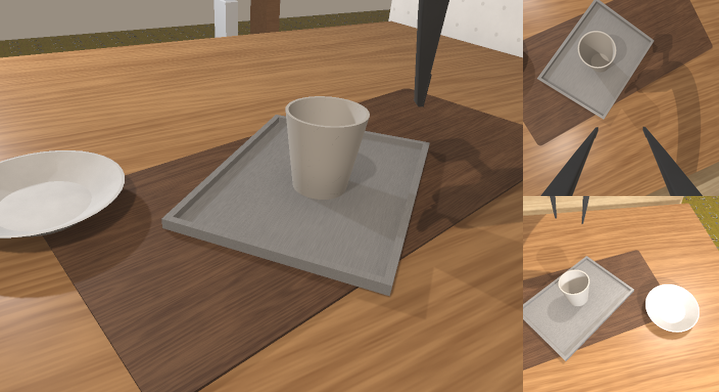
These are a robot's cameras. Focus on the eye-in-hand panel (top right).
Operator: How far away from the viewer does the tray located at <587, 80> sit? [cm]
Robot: Maybe 31.3cm.
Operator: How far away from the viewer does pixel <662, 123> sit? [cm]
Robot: Maybe 34.3cm.
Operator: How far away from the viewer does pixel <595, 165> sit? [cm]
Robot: Maybe 31.7cm.
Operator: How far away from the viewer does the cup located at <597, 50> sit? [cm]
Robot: Maybe 29.9cm.
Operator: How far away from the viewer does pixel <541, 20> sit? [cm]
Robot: Maybe 30.7cm.
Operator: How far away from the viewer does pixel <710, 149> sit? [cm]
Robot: Maybe 36.1cm.
